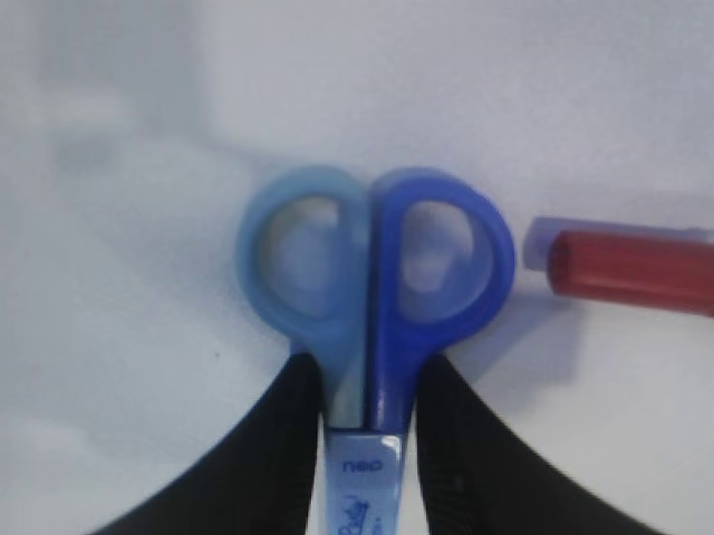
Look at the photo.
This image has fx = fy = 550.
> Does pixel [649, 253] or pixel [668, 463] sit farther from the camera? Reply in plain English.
That would be pixel [668, 463].
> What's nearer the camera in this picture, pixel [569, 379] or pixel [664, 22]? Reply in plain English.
Pretty sure it's pixel [664, 22].
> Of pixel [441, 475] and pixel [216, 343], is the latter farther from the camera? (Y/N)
Y.
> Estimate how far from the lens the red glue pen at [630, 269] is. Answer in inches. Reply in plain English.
It's roughly 3.8 in from the lens.
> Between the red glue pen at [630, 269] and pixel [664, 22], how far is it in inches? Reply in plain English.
roughly 1.7 in
